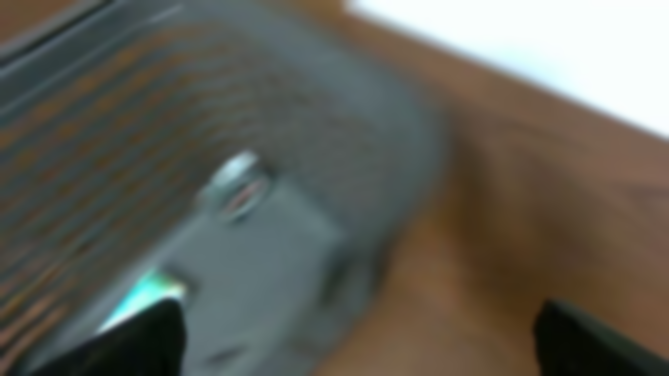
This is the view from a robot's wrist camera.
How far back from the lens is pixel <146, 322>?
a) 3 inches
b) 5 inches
a
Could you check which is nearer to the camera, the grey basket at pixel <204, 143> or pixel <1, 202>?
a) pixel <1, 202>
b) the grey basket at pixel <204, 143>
a
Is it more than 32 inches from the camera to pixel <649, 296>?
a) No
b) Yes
a
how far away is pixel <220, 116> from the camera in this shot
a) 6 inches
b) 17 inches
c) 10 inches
b
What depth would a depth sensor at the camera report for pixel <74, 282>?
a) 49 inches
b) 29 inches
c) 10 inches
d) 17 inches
d
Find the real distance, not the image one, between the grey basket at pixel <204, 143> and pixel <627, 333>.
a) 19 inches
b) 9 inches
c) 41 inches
a
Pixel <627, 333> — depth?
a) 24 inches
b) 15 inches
b
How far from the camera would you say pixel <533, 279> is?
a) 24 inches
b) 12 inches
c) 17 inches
c
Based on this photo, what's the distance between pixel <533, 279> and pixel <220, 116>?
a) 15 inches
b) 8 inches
a
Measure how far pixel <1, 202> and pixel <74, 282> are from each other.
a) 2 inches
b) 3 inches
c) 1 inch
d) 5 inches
d
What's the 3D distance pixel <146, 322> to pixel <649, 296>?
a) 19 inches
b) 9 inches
a
